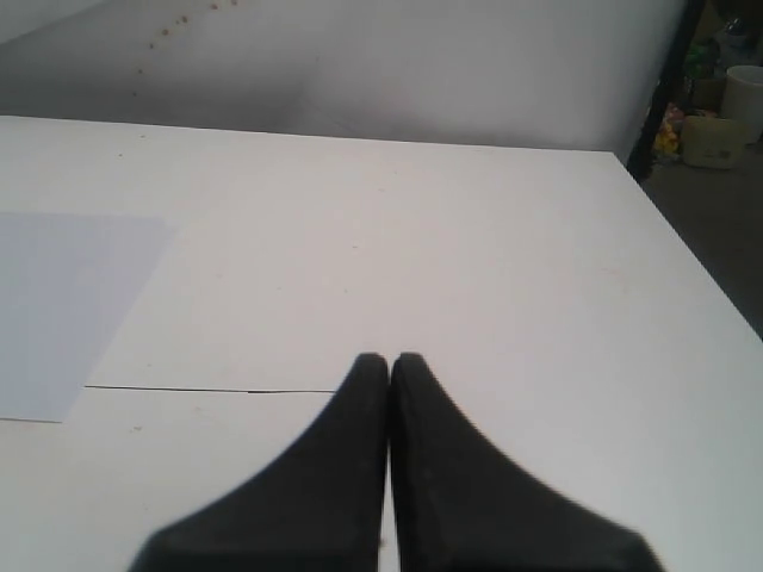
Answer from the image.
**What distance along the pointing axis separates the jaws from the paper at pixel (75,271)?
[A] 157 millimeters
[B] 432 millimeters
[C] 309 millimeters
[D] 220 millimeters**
C

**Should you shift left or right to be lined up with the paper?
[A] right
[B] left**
B

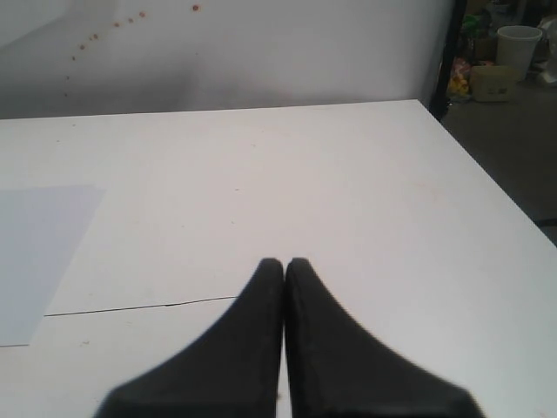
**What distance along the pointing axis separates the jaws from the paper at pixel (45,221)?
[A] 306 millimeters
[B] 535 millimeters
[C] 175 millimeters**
A

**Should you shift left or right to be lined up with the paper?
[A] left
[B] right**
A

